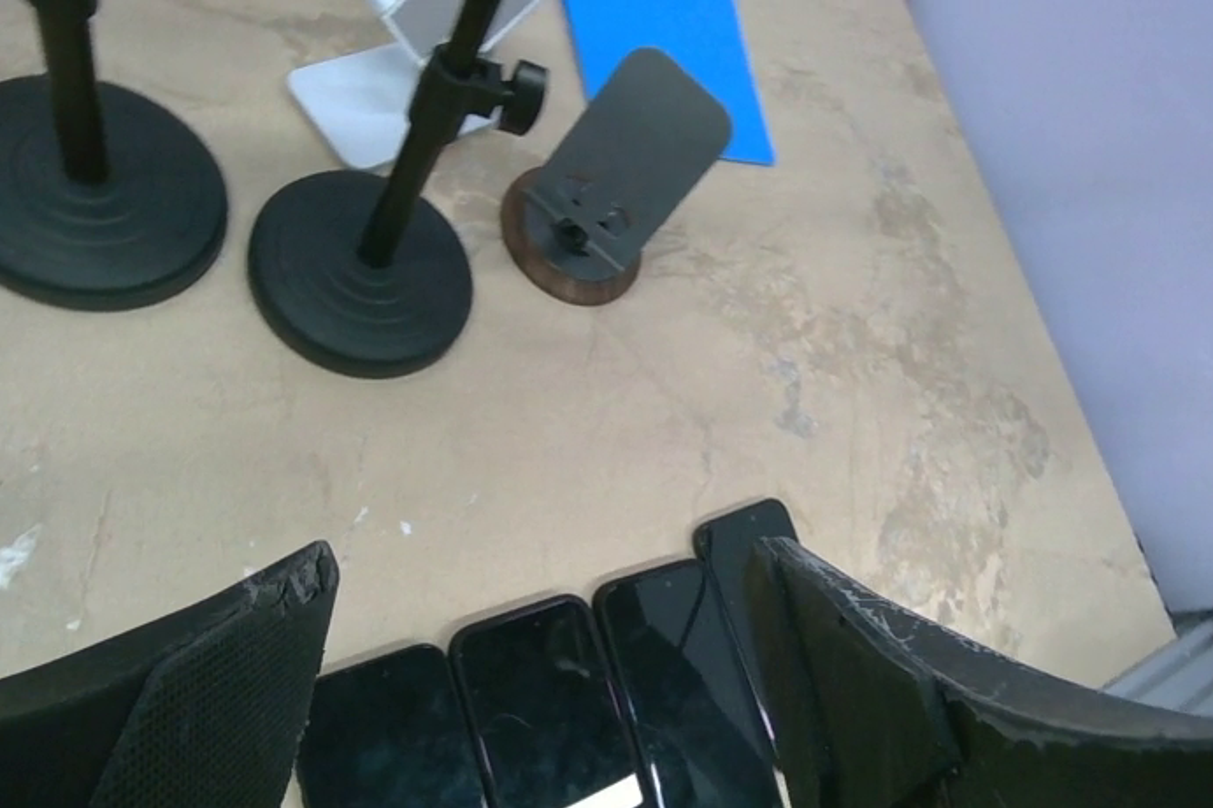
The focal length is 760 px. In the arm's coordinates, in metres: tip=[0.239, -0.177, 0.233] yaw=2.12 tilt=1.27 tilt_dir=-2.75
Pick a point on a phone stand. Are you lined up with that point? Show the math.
Phone stand: at (585, 206)
Going straight down, the gripper lands at: (345, 663)
Gap right in the image ≈ 0.082 m
Gap up in the image ≈ 0.230 m
Image right, in the arm's axes = (cos(yaw), sin(yaw)) = (cos(2.12), sin(2.12)) = (-0.522, 0.853)
Image up, in the arm's axes = (-sin(yaw), cos(yaw)) = (-0.853, -0.522)
Move = gap right · image right + gap up · image up = 0.082 · (-0.522, 0.853) + 0.230 · (-0.853, -0.522) = (-0.239, -0.050) m
New position = tip + move = (0.239, -0.177) + (-0.239, -0.050) = (0.000, -0.227) m
Length of the move = √((-0.239)² + (-0.050)²) = 0.244 m
Lined up (within 0.02 m)? 0.244 ≥ 0.02, so no
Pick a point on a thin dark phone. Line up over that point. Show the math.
Thin dark phone: at (662, 619)
Going straight down, the gripper lands at: (345, 663)
Gap right in the image ≈ 0.157 m
Gap up in the image ≈ 0.029 m
Image right, in the arm's axes = (cos(yaw), sin(yaw)) = (cos(2.12), sin(2.12)) = (-0.522, 0.853)
Image up, in the arm's axes = (-sin(yaw), cos(yaw)) = (-0.853, -0.522)
Move = gap right · image right + gap up · image up = 0.157 · (-0.522, 0.853) + 0.029 · (-0.853, -0.522) = (-0.107, 0.119) m
New position = tip + move = (0.239, -0.177) + (-0.107, 0.119) = (0.132, -0.058) m
Length of the move = √((-0.107)² + 0.119²) = 0.160 m
Lined up to begin with (within 0.02 m)? 0.160 ≥ 0.02, so no
